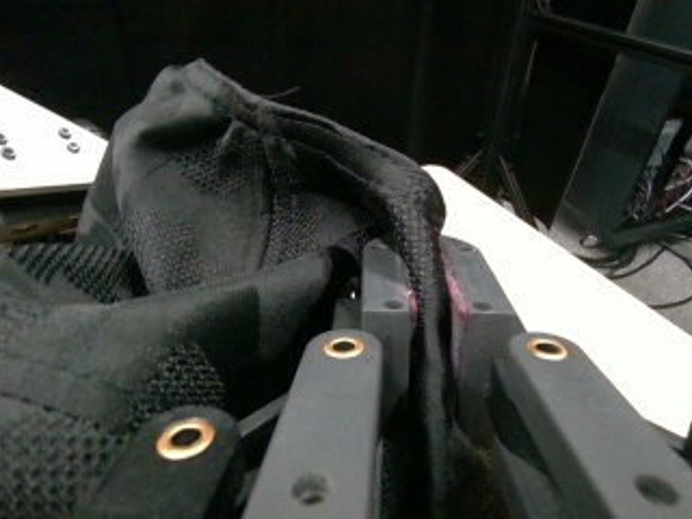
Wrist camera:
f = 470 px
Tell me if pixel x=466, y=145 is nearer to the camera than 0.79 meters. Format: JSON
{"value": false}

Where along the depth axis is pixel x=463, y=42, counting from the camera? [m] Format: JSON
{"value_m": 1.33}

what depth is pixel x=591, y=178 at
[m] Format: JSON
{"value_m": 1.55}

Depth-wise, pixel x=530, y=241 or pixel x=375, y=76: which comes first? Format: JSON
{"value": "pixel x=530, y=241"}

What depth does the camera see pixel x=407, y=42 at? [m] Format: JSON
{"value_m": 1.23}

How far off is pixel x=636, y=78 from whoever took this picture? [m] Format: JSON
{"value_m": 1.34}

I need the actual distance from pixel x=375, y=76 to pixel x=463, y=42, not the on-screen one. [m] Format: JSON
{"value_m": 0.31}

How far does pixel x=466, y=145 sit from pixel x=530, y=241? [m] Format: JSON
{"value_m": 1.06}

